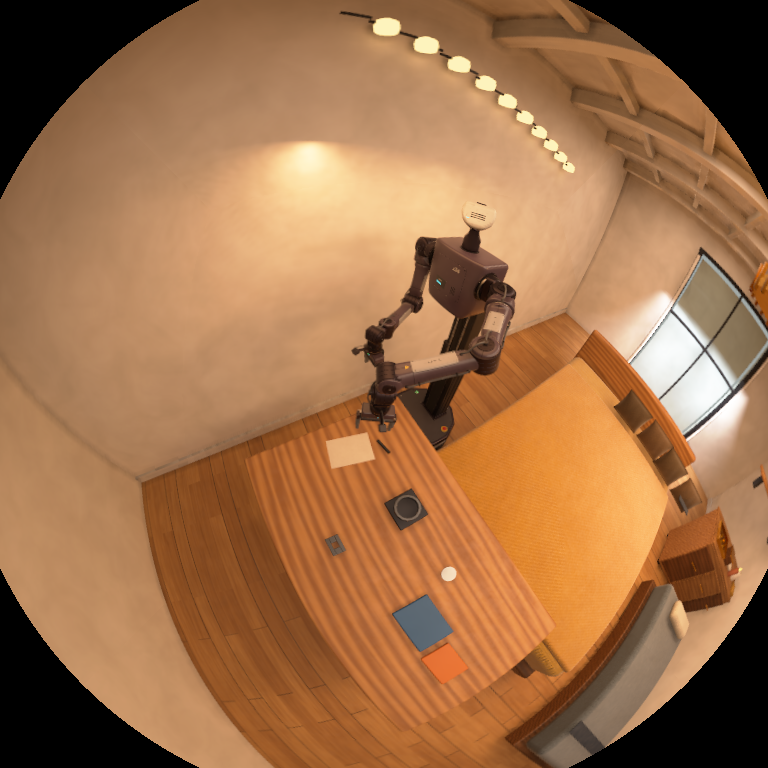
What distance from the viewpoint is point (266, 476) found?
3.331 ft

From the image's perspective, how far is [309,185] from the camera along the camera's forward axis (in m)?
0.856

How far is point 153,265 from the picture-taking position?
0.704 metres

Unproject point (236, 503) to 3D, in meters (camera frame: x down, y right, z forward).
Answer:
(0.900, -1.111, 1.568)

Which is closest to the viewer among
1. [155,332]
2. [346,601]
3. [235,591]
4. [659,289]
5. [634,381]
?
[346,601]

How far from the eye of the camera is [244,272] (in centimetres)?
101.2

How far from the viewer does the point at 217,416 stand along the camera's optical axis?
1.562 meters

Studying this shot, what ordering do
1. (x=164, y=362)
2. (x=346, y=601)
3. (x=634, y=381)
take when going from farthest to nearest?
(x=634, y=381) → (x=164, y=362) → (x=346, y=601)

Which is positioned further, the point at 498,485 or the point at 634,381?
the point at 634,381

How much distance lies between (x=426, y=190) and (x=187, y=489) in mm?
2704

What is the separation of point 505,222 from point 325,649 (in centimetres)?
330.8

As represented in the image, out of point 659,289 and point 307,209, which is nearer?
point 307,209

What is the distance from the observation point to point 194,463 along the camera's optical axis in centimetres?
169.3

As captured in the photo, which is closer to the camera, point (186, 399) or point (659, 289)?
point (186, 399)

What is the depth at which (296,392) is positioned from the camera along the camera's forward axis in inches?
72.76

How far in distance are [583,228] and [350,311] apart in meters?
3.139

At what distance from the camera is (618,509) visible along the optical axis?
1120mm

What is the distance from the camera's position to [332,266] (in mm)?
1251

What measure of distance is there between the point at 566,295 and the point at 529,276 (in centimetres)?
173.3

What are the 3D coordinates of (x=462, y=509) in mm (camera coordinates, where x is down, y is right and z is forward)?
(550, 344, 998)

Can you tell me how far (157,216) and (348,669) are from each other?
6.286 ft

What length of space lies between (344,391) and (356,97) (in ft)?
6.681

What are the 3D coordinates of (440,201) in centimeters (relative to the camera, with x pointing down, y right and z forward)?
(-107.0, 33.1, 121.6)
